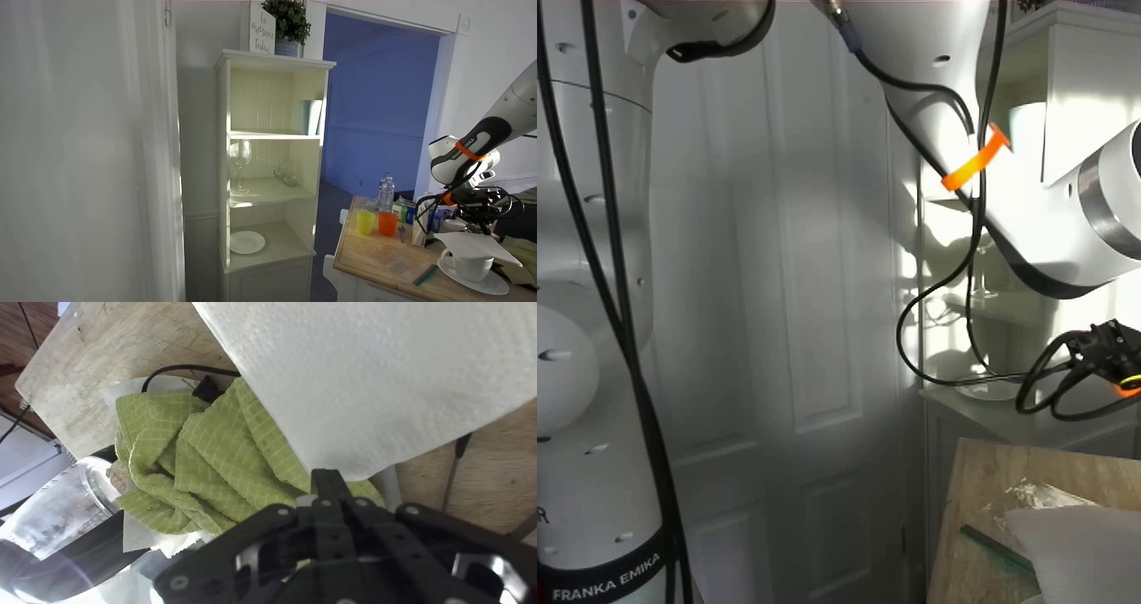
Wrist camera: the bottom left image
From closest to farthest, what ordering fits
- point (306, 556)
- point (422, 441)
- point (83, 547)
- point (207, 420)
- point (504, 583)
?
1. point (504, 583)
2. point (306, 556)
3. point (422, 441)
4. point (207, 420)
5. point (83, 547)

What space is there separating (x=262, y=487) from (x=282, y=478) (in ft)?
0.08

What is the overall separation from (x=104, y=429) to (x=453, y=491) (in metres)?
0.49

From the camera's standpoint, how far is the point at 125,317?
1.136ft

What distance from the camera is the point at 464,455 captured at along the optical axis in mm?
263

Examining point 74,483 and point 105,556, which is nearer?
point 105,556

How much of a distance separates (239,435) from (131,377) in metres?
0.19

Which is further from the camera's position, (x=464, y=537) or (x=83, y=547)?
(x=83, y=547)

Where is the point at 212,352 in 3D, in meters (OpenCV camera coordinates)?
(-0.060, -0.107, 0.317)

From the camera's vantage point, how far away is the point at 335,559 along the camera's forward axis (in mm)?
87

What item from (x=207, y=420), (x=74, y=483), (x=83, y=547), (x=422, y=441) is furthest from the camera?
(x=74, y=483)

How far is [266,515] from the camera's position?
117mm

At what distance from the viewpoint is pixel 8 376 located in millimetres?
2334

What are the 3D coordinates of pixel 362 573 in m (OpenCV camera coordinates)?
(0.026, 0.033, 0.087)

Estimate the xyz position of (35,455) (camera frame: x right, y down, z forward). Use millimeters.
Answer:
(-2358, 5, 3085)

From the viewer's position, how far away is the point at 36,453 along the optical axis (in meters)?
3.11

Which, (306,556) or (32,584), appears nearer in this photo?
(306,556)

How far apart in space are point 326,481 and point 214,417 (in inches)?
7.34

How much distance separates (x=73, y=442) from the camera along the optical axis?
0.57 meters

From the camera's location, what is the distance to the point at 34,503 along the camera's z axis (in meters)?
0.40

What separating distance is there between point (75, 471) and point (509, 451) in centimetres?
52.2

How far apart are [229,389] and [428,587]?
267 mm

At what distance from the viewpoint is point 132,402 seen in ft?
1.16
